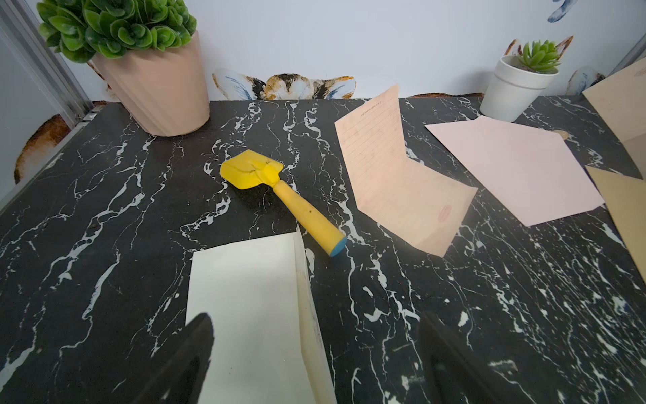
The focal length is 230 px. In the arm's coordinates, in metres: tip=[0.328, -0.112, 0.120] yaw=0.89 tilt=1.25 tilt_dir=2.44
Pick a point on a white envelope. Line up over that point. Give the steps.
White envelope: at (244, 301)
Going straight down, the gripper lands at: (306, 374)
Offset right in the picture ~ -0.057 m
Offset up in the picture ~ 0.050 m
Picture right, in the arm's axes = (cos(yaw), sin(yaw)) = (cos(0.89), sin(0.89)) = (0.629, 0.777)
Picture up, in the arm's axes = (-sin(yaw), cos(yaw)) = (-0.777, 0.629)
Move = offset right * picture right + offset up * picture up = -0.057 * (0.629, 0.777) + 0.050 * (-0.777, 0.629) = (-0.075, -0.013) m
Goal = tip + move = (0.328, -0.112) + (-0.075, -0.013) = (0.253, -0.125) m
Length of the move = sqrt((-0.075)**2 + (-0.013)**2) = 0.076 m
Already lined up (within 0.02 m)? 0.076 >= 0.02, so no
